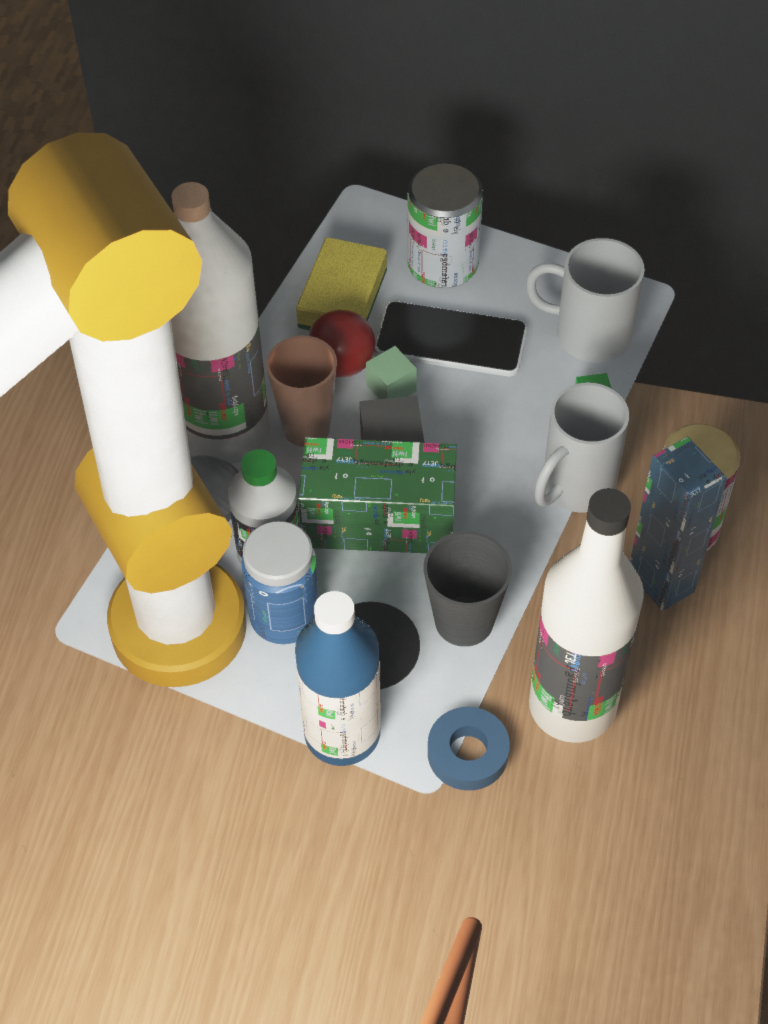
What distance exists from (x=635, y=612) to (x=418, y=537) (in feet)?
0.94

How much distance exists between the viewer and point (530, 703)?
139.9 centimetres

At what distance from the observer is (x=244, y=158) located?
1.93m

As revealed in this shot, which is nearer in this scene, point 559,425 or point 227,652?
point 227,652

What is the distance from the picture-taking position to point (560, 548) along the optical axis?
1.50m

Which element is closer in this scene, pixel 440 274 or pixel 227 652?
pixel 227 652

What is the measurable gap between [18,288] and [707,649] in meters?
0.71

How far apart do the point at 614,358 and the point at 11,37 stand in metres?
1.68

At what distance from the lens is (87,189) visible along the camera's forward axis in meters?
1.01

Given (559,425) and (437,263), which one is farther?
(437,263)

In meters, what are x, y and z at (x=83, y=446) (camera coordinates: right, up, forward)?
(-0.289, 0.063, 1.569)

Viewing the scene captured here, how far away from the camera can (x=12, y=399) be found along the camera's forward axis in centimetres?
160.2

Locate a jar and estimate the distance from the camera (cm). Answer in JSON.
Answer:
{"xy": [279, 581], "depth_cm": 135.3}

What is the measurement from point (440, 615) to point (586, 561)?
0.23m

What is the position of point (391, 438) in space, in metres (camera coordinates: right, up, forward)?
(0.007, 0.068, 1.500)

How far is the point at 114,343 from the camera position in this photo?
1.08 m

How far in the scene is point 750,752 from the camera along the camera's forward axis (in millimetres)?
1381

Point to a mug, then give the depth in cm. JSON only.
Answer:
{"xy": [590, 313], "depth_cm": 156.2}

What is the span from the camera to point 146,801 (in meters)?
1.36
